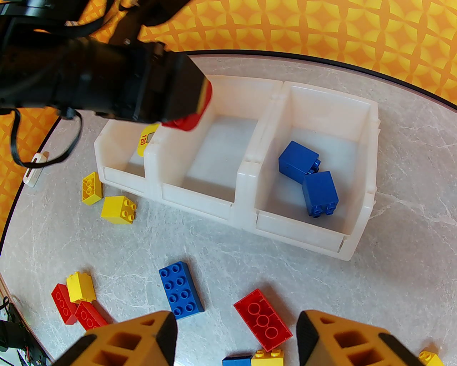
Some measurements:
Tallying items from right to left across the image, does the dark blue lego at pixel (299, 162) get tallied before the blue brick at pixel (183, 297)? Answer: Yes
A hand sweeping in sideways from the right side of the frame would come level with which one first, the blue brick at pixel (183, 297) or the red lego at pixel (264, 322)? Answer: The red lego
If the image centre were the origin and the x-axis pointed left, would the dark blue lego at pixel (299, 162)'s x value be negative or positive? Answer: Negative
